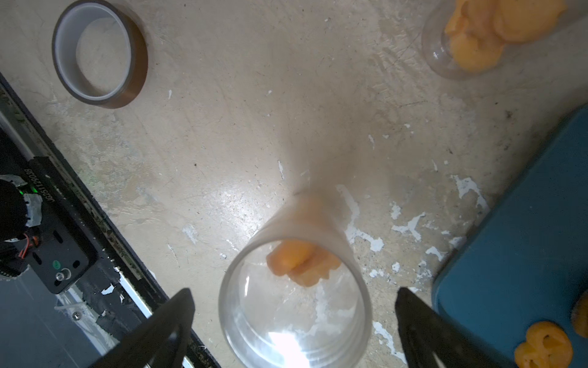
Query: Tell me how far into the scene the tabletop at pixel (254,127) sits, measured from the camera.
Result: 20.1 cm.
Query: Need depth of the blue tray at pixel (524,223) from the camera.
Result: 17.8 cm.
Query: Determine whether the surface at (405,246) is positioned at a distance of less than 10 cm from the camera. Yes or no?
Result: No.
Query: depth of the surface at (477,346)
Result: 19.4 cm.
